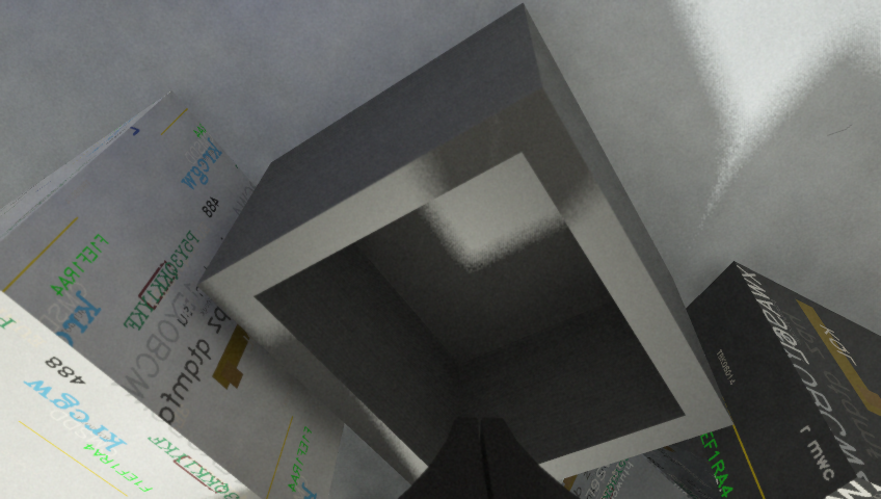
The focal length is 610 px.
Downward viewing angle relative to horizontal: 55°
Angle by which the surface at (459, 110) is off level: 90°
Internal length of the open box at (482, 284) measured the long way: 82mm
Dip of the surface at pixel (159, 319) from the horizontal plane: 90°
